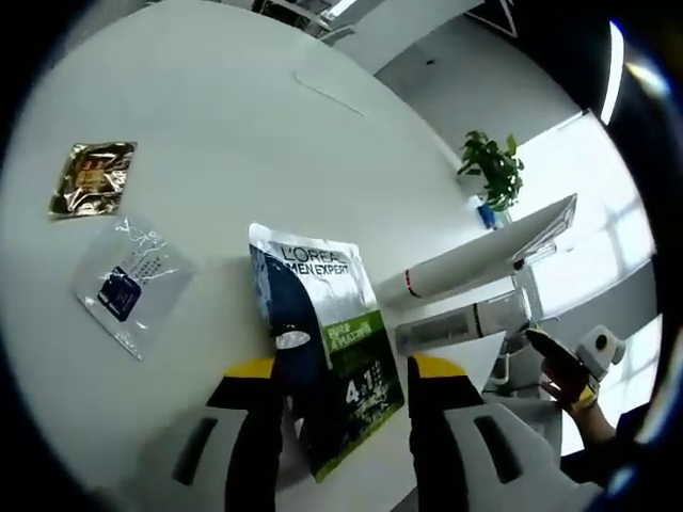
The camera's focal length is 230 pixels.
In this image, the depth of pixel (228, 129) is roughly 0.162 metres.
Relative to the camera, pixel (409, 101) sits at a depth of 2.449 metres.
Pixel (326, 204) sits 0.211 metres from the camera.
Measured from the camera, pixel (482, 284) is 0.171 metres away.
The camera depth at pixel (326, 115) is 0.293 metres.
In the comparison between pixel (294, 202) and pixel (152, 275), the closer to the camera is pixel (152, 275).
